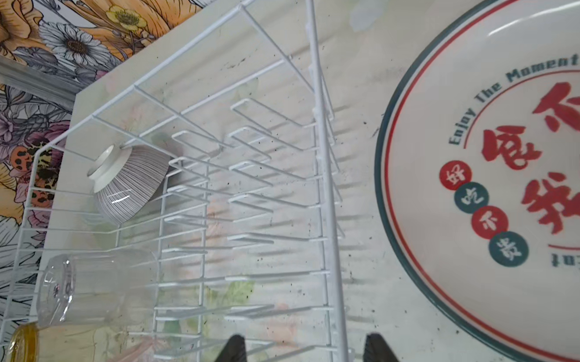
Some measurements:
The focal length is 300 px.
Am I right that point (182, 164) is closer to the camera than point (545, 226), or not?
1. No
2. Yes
1. No
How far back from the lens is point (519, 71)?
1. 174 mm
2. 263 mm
1. 174 mm
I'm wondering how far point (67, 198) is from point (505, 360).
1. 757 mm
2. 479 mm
1. 757 mm
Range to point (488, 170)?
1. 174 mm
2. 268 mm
1. 174 mm
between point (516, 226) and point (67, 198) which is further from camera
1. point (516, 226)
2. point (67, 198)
2. point (67, 198)
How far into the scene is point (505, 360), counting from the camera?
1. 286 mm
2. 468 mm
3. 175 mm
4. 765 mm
3. 175 mm
